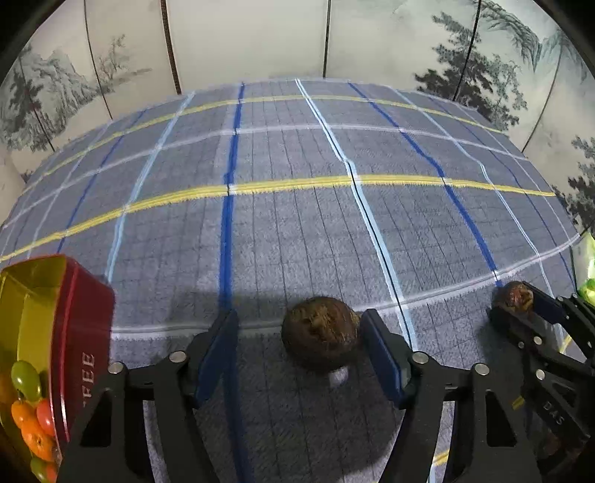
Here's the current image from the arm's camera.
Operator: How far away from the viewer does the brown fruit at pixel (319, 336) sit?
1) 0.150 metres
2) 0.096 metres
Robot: 2
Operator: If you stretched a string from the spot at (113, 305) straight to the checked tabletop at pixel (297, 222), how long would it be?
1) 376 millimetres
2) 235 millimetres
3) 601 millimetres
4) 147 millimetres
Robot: 4
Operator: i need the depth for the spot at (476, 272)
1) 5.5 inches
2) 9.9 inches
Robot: 1
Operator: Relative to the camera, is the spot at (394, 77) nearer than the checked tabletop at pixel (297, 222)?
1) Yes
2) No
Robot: 2
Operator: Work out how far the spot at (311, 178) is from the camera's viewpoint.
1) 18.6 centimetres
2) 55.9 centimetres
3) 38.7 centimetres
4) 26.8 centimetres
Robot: 1
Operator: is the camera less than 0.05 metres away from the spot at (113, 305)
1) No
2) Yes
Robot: 1
